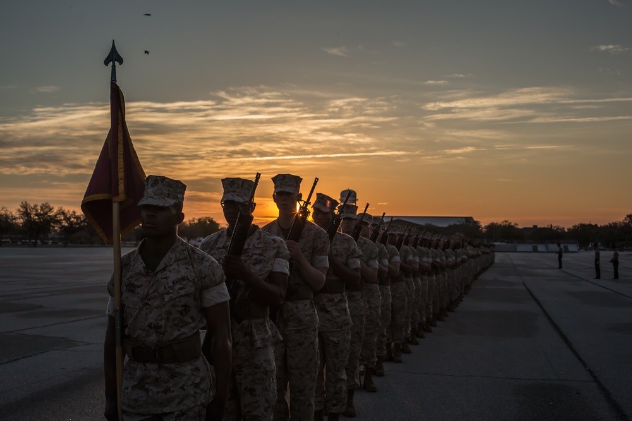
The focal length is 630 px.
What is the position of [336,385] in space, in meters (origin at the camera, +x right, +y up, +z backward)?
(0.18, -1.53, -5.55)

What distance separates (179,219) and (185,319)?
535 mm

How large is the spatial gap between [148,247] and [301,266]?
5.45ft

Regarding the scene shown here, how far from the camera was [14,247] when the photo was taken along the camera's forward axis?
74250 mm

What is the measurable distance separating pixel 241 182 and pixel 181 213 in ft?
2.76

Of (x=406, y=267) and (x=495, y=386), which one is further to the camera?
(x=406, y=267)

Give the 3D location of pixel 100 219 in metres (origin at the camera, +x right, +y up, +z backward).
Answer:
(-1.39, -0.06, -4.09)

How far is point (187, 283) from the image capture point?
318 centimetres

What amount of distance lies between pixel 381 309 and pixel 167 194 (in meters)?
5.37

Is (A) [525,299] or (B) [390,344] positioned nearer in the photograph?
(B) [390,344]

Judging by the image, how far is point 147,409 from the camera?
123 inches

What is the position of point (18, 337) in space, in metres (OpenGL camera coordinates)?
(-4.71, -2.02, -10.02)

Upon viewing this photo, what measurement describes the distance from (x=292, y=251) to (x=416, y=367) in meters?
4.67

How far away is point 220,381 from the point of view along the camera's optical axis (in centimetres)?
327

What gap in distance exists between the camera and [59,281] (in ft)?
70.7

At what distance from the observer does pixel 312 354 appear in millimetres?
4852

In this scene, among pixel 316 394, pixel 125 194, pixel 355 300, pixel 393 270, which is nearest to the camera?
pixel 125 194

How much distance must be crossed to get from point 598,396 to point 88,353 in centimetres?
658

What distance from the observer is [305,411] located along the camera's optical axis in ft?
15.7

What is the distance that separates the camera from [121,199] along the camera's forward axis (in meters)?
3.83

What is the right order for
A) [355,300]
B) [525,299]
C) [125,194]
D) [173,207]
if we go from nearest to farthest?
[173,207] < [125,194] < [355,300] < [525,299]

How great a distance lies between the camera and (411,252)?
35.6ft

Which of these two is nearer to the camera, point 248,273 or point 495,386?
point 248,273
